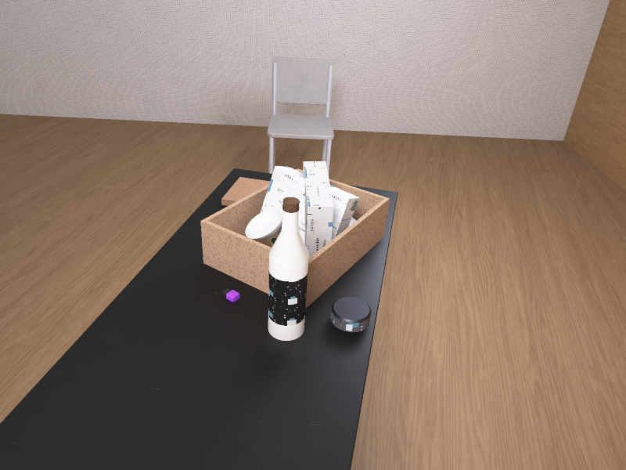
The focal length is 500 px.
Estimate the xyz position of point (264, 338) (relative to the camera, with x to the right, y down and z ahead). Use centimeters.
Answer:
(-10.0, 21.1, 101.8)

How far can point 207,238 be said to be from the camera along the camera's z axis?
3.882 feet

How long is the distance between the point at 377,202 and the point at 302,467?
0.748 m

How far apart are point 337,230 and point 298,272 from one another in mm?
287

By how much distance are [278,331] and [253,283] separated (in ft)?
0.606

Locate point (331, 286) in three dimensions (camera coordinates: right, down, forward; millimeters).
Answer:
(44, 122, 1182)

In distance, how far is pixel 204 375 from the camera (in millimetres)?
924

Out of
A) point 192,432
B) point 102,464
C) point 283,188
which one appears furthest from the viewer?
point 283,188

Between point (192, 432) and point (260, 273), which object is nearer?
point (192, 432)

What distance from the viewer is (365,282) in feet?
3.947

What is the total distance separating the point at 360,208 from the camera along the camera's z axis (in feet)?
4.539

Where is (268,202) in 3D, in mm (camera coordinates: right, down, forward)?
(-113, -83, 1274)

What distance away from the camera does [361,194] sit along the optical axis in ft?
4.466

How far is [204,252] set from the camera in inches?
47.74

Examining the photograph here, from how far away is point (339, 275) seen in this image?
1.207 meters

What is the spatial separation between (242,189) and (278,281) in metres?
0.666

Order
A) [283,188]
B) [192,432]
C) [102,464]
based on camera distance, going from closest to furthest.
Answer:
[102,464], [192,432], [283,188]

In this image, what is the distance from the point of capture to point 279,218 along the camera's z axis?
1249 mm

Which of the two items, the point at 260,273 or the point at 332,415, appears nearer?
the point at 332,415

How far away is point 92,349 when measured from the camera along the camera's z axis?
963mm

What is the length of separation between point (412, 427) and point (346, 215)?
1.074 metres

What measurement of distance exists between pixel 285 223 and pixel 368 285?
1.216ft

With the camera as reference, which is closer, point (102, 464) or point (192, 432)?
point (102, 464)
